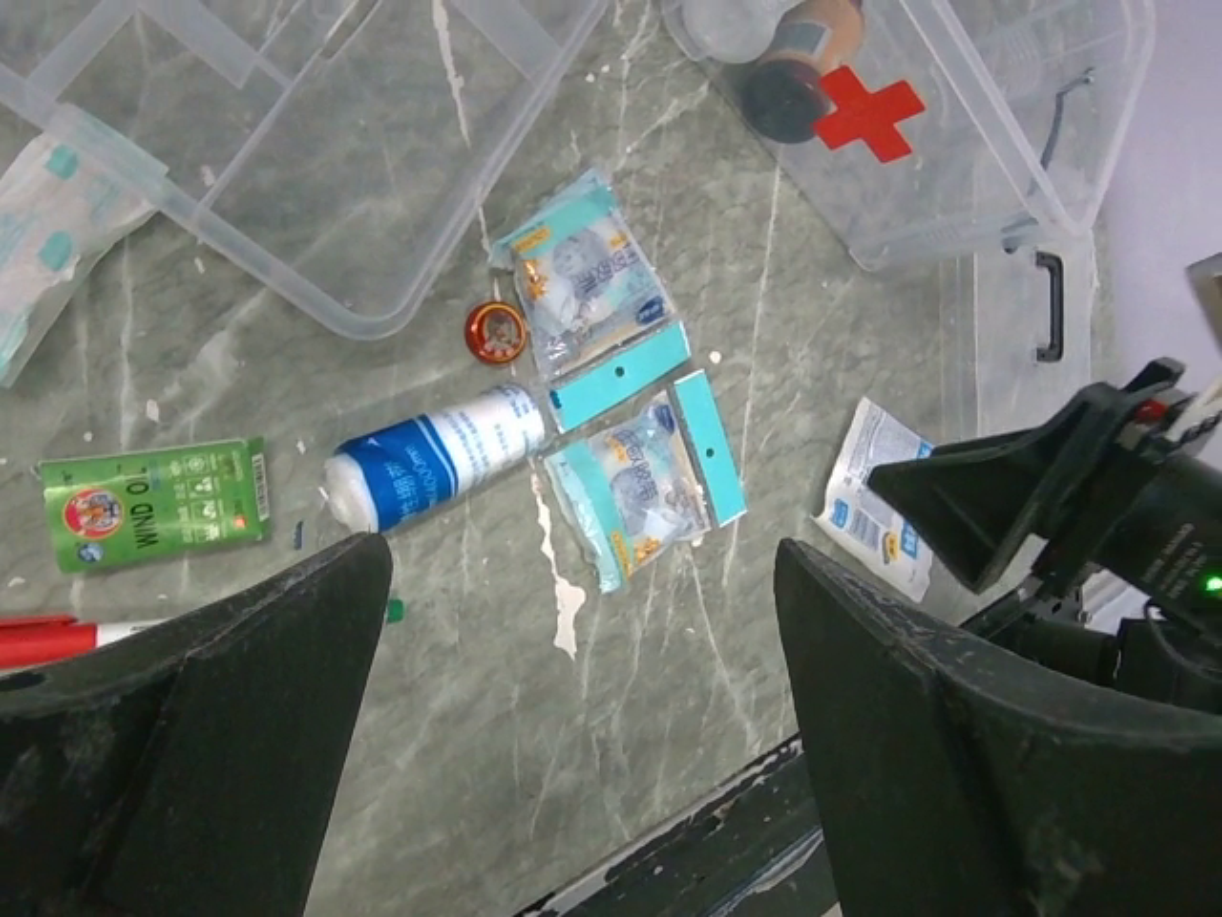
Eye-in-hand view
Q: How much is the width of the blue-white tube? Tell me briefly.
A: Around 3.2 centimeters across.
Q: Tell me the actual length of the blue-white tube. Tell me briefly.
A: Approximately 8.5 centimeters.
